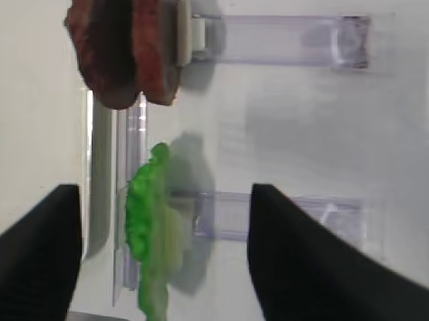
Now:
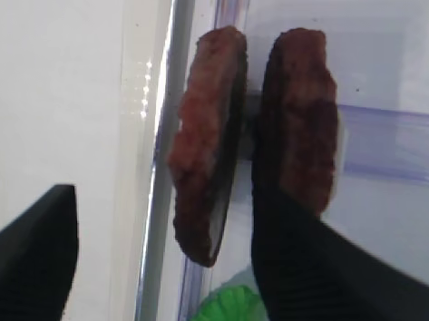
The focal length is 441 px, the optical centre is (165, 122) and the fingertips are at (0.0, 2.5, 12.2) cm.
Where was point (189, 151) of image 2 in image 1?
[74, 14]
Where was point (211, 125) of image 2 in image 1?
out of view
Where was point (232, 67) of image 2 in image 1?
out of view
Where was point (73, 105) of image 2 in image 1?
[38, 35]
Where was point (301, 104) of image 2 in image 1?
out of view
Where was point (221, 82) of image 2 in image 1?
out of view
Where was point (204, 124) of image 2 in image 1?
out of view
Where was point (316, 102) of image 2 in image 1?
out of view
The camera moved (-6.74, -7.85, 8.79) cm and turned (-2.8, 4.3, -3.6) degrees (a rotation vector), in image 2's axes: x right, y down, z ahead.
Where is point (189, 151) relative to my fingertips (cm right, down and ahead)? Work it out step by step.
Match in image 1: (74, 14)
Lens distortion: small
Corrected for the turn = (74, 14) rotated by (2.8, -4.3, 3.6) degrees = (45, -18)
Shift in y = -18 - 151 = -169 px
Pixels from centre = -18 - 122 = -140 px
Depth = (focal length * move down - pixels from centre * move ahead) / shift = (441 * (-7.85) - (-140) * 8.79) / (-169) = (-3461.85 - (-1230.6)) / (-169) = -2231.25 / (-169) = 13.2 cm
Right of the camera = (x - centre x) * depth / focal length = (189 - 165) * 13.2 / 441 = 0.7 cm
Down from the camera = (y - centre y) * depth / focal length = (151 - 122) * 13.2 / 441 = 0.9 cm
From the fingertips = (right, down, depth) - fingertips = (0.7, 0.9, 13.2) - (0.0, 2.5, 12.2) = (0.7, -1.6, 1.0) cm
Is that point where the fingertips would close? maybe
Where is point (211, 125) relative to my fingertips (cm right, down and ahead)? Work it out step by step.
Match in image 1: out of view, so can't triangulate
Estimated depth: about 13.5 cm
Right of the camera = (x - centre x) * depth / focal length = (211 - 165) * 13.5 / 441 = 1.4 cm
Down from the camera = (y - centre y) * depth / focal length = (125 - 122) * 13.5 / 441 = 0.1 cm
From the fingertips = (right, down, depth) - fingertips = (1.4, 0.1, 13.5) - (0.0, 2.5, 12.2) = (1.4, -2.4, 1.3) cm
Is that point where the fingertips would close? no
